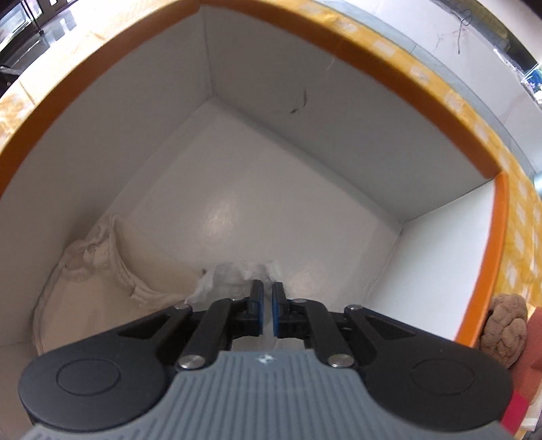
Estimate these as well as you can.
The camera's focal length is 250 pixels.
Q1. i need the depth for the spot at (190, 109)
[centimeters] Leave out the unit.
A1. 19.6

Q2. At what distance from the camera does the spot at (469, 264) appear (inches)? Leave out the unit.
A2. 3.7

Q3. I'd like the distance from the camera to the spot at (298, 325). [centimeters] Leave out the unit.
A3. 8.0

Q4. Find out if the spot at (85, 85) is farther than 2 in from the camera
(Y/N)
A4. Y

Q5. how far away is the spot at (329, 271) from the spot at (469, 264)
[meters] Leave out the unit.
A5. 0.107

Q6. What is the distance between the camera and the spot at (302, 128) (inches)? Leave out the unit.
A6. 7.3

